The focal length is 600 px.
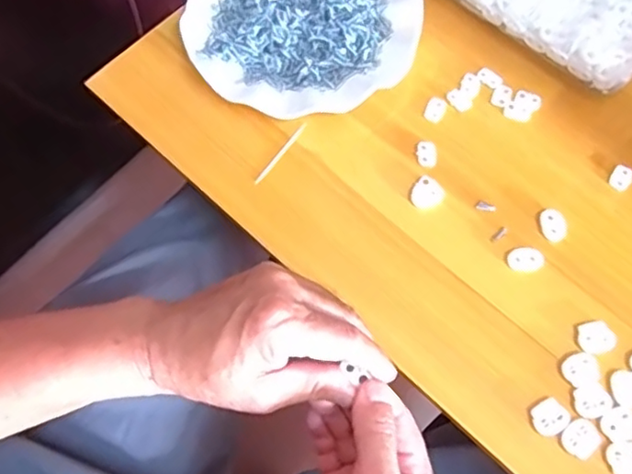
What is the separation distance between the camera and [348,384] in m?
0.35

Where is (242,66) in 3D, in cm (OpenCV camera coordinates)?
(-5.7, -13.1, 46.8)

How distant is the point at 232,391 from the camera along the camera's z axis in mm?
329

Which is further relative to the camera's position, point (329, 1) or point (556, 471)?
point (329, 1)

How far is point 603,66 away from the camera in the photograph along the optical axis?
16.59 inches

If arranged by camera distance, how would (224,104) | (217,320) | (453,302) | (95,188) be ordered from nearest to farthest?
1. (217,320)
2. (453,302)
3. (224,104)
4. (95,188)

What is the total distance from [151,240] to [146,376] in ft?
0.74

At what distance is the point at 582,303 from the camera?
39.1cm

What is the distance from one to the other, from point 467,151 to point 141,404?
324mm

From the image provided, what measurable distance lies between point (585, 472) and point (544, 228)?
16.0cm

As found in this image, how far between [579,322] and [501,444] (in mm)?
95

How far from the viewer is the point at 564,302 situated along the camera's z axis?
0.39 meters

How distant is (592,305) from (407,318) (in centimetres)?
12.3

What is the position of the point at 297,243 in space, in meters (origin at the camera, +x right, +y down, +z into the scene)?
(-0.013, 0.005, 0.432)

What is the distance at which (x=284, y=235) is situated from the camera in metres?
0.44

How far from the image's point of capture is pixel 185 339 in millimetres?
334

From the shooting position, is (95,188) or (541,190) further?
(95,188)

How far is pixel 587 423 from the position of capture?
1.190ft

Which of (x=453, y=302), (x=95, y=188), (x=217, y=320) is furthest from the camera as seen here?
(x=95, y=188)

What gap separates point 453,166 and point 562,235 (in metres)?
0.09

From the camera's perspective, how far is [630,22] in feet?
1.48

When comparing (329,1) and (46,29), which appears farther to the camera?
(46,29)

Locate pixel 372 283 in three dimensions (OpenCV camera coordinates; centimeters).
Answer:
(4.0, 3.2, 41.7)
